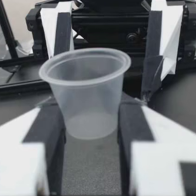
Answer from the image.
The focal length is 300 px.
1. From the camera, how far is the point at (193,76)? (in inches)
Approx. 22.9 in.
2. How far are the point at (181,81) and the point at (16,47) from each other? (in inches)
Approx. 19.0 in.
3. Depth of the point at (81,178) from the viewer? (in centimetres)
Approx. 38.6 cm.
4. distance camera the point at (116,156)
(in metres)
Approx. 0.413 m.
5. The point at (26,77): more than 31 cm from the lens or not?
Yes.
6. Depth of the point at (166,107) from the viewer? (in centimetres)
Approx. 50.3 cm.
